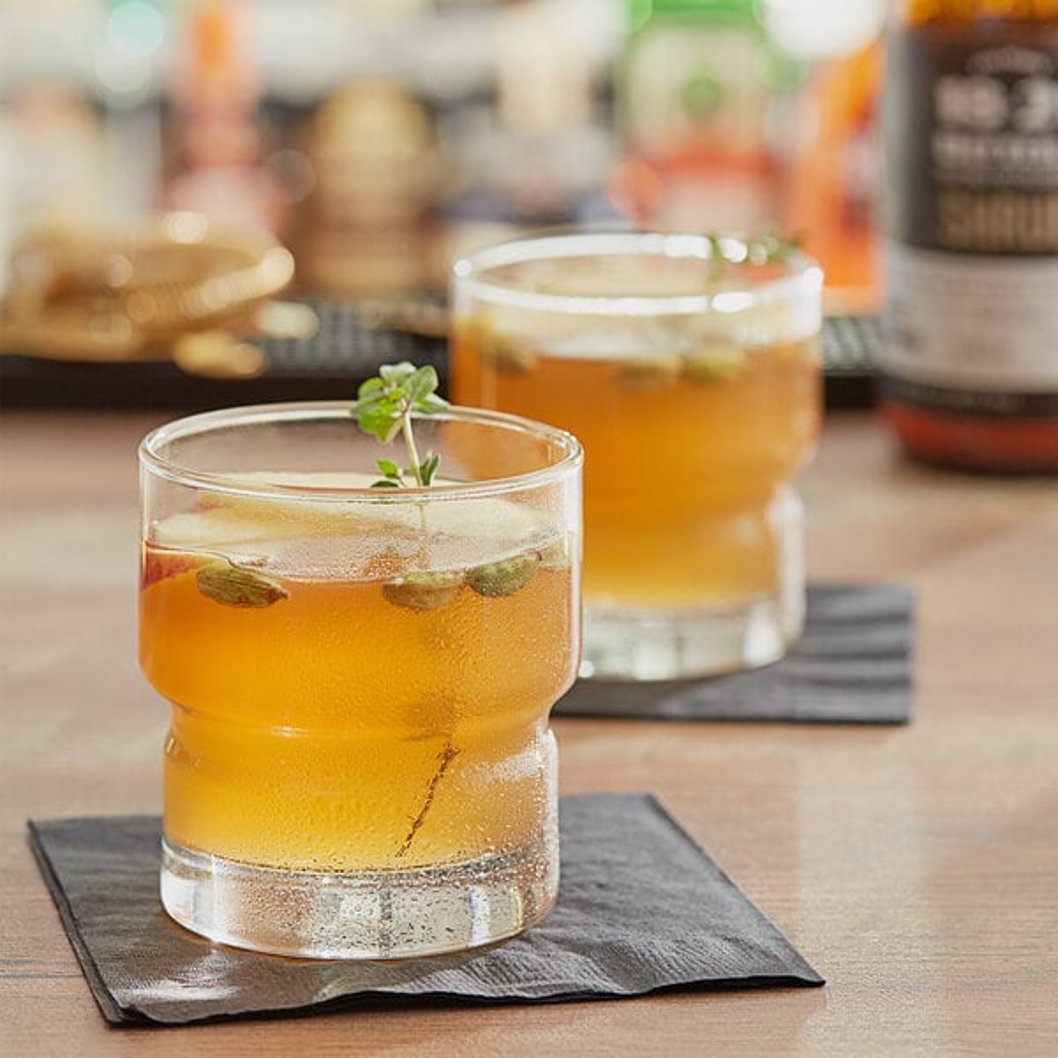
Measured in 3D, the distance from the glass rim at (350,492) to the cardamom pod at (238,586) is 27 mm.
The range from the camera to the cardamom pod at (238,586) is 695 mm.
Going straight from the black cocktail napkin at (566,956) to the green herb sprig at (395,418) covers 109 mm.
The scene depth at the spot at pixel (459,639) is 694 mm.
